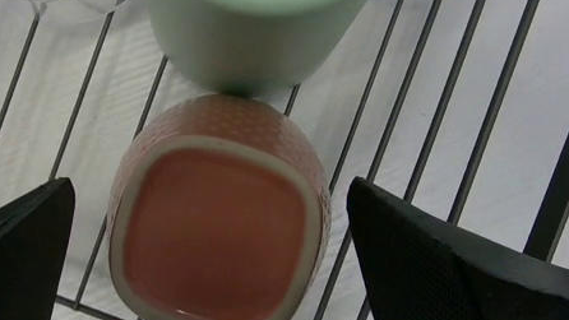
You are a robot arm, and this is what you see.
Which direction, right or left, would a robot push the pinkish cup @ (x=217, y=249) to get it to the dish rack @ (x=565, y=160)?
Right

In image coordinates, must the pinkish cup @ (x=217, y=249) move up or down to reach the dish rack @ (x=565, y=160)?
Up

